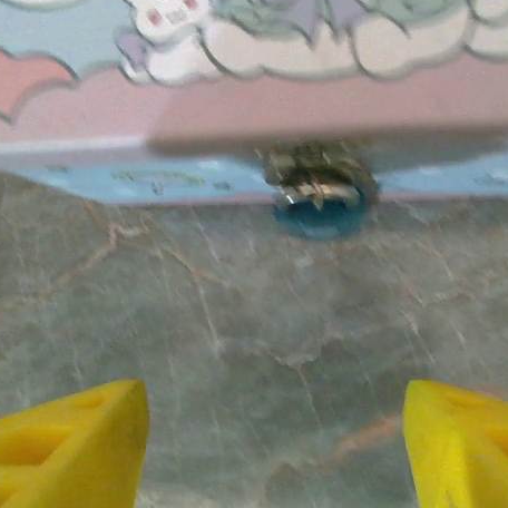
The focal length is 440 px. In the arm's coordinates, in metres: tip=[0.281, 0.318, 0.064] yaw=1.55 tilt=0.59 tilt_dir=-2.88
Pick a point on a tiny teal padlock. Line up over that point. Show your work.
Tiny teal padlock: at (321, 213)
Spot straight below the gripper: (303, 362)
Offset right in the image ≈ 0.009 m
Offset up in the image ≈ 0.043 m
Image right, in the arm's axes = (cos(yaw), sin(yaw)) = (cos(1.55), sin(1.55)) = (0.021, 1.000)
Image up, in the arm's axes = (-sin(yaw), cos(yaw)) = (-1.000, 0.021)
Move = offset right × image right + offset up × image up = 0.009 × (0.021, 1.000) + 0.043 × (-1.000, 0.021) = (-0.043, 0.010) m
New position = tip + move = (0.281, 0.318) + (-0.043, 0.010) = (0.238, 0.328) m
Length of the move = √((-0.043)² + 0.010²) = 0.044 m
Lined up before moving (within 0.02 m)? 0.044 ≥ 0.02, so no
